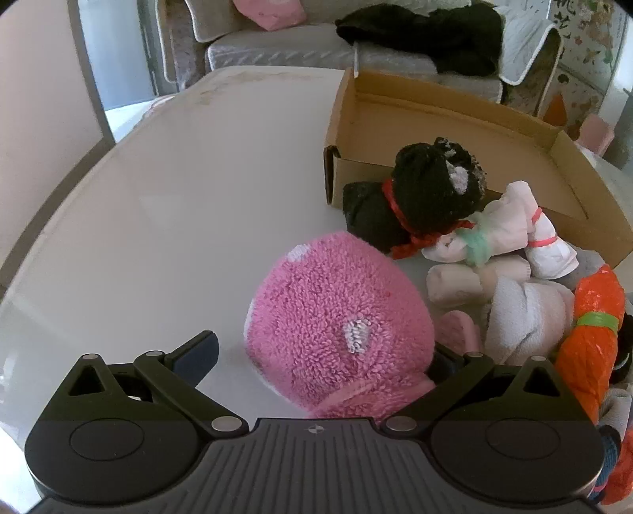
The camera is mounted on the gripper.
I want to know how far point 493,163 is from the camera. I need it in cm.

27.5 cm.

Say the depth of the pale grey roll at 522,316. I need it in cm.

9.9 cm.

What depth does the camera see point 521,101 at? I need it in cm.

83.0 cm.

Figure out whether the white table at 158,222 or the open cardboard box at 435,115 is nearer the camera.

The white table.

Determine whether point 127,53 or point 483,55 is closer to the camera.

Point 483,55.

Which is the closer of the two, point 411,231 or point 487,66?

Point 411,231.

Estimate the camera's range to point 279,408. I need it in cm.

14.0 cm.

